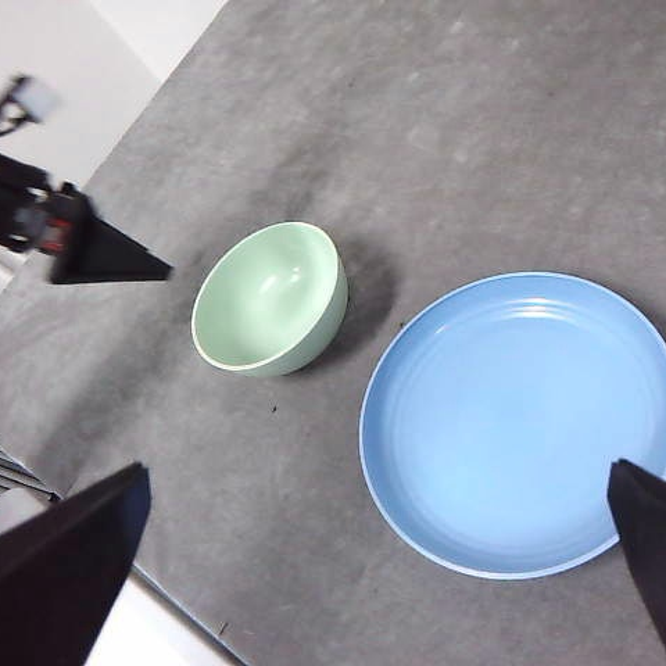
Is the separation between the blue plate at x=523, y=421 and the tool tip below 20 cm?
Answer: no
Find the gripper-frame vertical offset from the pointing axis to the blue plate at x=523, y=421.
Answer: down by 12.6 cm
